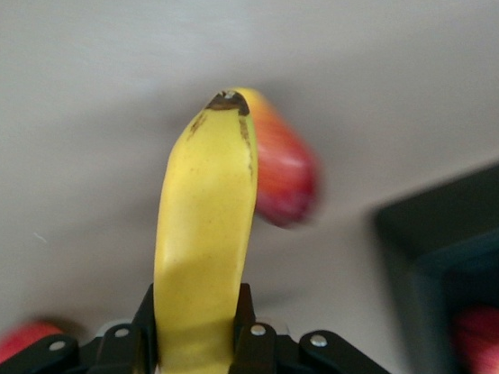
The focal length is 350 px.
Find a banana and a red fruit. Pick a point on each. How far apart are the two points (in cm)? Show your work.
Banana: at (210, 183), depth: about 11.8 cm
Red fruit: at (480, 327), depth: about 34.7 cm
Offset in the image plane: about 30.4 cm
Depth offset = 34.7 - 11.8 = 22.9 cm
Straight-line distance = sqrt(offset in the image plane^2 + depth offset^2) = sqrt(30.4^2 + 22.9^2) = 38.1 cm
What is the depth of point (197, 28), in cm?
26.8
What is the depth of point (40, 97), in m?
0.273
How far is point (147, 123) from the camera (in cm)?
28.4
